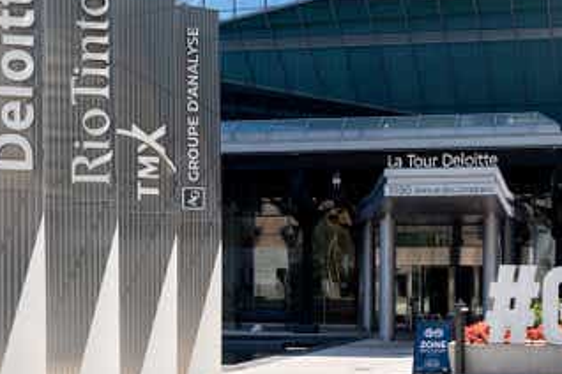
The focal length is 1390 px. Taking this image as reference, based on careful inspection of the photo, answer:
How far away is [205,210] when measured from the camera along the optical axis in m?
24.5

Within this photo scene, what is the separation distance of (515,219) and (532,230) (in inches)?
227

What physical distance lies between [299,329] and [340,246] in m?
3.65

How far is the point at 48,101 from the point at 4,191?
211cm

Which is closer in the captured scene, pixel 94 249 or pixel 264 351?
pixel 94 249

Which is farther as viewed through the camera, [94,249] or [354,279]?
[354,279]

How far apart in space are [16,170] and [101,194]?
2.94m

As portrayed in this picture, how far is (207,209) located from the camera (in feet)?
80.4

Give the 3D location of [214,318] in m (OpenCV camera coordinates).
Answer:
(-1.16, 2.29, 24.34)

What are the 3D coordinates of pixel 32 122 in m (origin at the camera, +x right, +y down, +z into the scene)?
(-2.97, -0.77, 16.57)

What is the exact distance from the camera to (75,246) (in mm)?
18805

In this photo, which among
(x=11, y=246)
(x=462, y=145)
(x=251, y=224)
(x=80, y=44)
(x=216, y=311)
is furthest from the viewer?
(x=251, y=224)

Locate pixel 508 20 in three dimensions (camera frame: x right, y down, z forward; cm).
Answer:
(760, -559, 4635)

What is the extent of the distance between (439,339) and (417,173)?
39.7ft

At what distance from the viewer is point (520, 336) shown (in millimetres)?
27938

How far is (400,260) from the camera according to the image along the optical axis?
47115mm

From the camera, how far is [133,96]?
2183cm

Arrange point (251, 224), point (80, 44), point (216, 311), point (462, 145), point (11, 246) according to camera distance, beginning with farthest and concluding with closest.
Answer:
point (251, 224), point (462, 145), point (216, 311), point (80, 44), point (11, 246)

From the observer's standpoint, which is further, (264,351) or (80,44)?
(264,351)

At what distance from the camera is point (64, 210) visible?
18691mm

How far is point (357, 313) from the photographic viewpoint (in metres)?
50.6

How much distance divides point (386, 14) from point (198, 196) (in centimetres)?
2490

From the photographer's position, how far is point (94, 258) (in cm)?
1910
